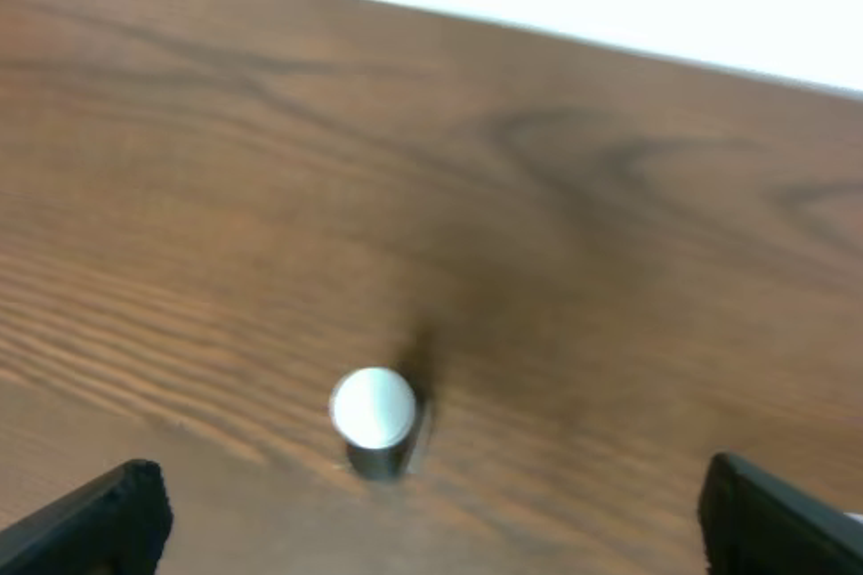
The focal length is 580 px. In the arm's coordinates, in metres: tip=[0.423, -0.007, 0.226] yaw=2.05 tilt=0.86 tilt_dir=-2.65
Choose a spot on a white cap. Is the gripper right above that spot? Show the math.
White cap: at (374, 399)
Spot straight below the gripper: (423, 517)
Offset right in the picture ≈ -0.019 m
Offset up in the picture ≈ 0.040 m
Picture right, in the arm's axes = (cos(yaw), sin(yaw)) = (cos(2.05), sin(2.05)) = (-0.461, 0.887)
Picture up, in the arm's axes = (-sin(yaw), cos(yaw)) = (-0.887, -0.461)
Move = offset right × picture right + offset up × picture up = -0.019 × (-0.461, 0.887) + 0.040 × (-0.887, -0.461) = (-0.027, -0.035) m
Target = tip + move = (0.423, -0.007) + (-0.027, -0.035) = (0.396, -0.042) m
Distance to move = √((-0.027)² + (-0.035)²) = 0.044 m
Lined up (within 0.02 m)? 0.044 ≥ 0.02, so no
